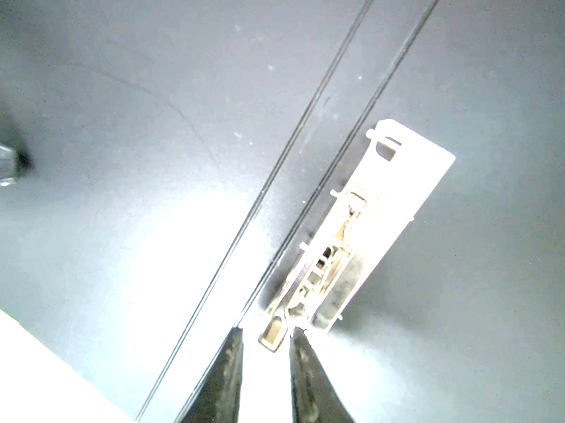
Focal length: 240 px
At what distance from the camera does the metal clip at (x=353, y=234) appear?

10.2 cm

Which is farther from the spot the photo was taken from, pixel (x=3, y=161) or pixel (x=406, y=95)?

pixel (x=3, y=161)

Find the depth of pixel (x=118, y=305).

13.0 cm

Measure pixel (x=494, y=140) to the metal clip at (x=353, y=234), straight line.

6.1 cm

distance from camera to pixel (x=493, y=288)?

10.5 cm

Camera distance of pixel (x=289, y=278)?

11.2 cm

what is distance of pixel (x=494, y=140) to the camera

9.4 cm

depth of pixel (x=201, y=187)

11.1 cm

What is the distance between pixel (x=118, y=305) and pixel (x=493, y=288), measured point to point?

18.3 cm

